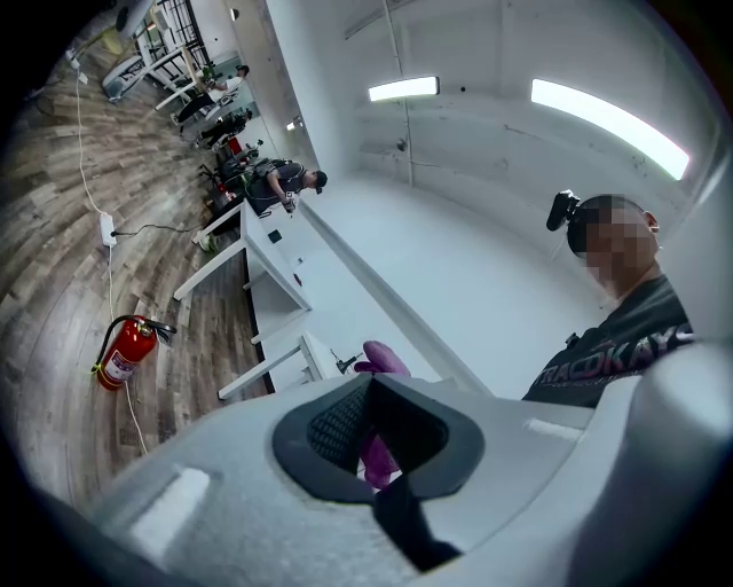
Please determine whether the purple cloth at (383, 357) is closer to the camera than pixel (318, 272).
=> yep
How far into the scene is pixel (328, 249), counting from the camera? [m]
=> 2.193 m
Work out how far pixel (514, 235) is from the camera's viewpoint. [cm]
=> 157.4 cm
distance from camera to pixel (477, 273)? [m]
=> 1.419 m
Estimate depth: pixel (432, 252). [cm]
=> 165.3 cm
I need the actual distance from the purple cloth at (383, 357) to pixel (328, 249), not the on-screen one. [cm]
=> 217.4 cm
